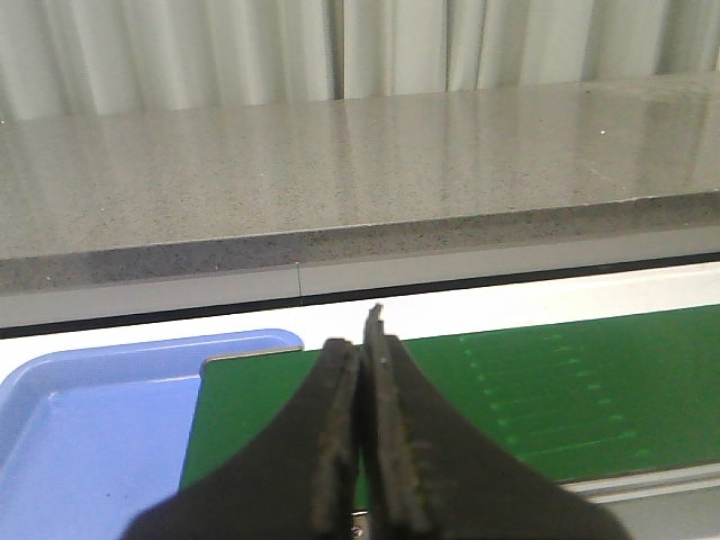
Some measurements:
<question>quick q: the point at (x=181, y=77) under 2.3 m from the cam? Reply YES or NO.</question>
<answer>YES</answer>
<question>quick q: the point at (x=329, y=367) under 0.07 m from the cam? Reply YES or NO.</question>
<answer>NO</answer>
<question>quick q: the point at (x=239, y=336) under 0.21 m from the cam? Reply YES or NO.</question>
<answer>NO</answer>
<question>quick q: the point at (x=659, y=270) under 2 m from the cam? Reply YES or NO.</question>
<answer>YES</answer>
<question>quick q: the point at (x=466, y=63) under 0.76 m from the cam? Reply YES or NO.</question>
<answer>NO</answer>
<question>quick q: the point at (x=38, y=342) under 0.2 m from the cam? Reply YES or NO.</question>
<answer>NO</answer>
